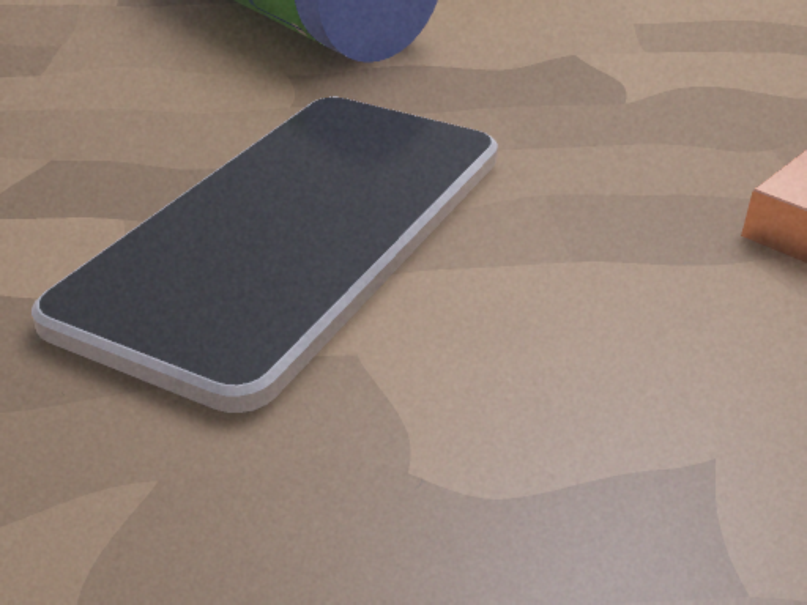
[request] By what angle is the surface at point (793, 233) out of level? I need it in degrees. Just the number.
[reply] 90
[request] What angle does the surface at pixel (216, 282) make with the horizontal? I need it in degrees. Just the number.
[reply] 0
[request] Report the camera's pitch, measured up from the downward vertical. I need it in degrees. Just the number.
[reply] 53
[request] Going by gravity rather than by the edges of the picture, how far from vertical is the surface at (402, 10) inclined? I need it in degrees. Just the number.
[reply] 0
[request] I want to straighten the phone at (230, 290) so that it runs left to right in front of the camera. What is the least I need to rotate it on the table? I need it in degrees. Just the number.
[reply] 62
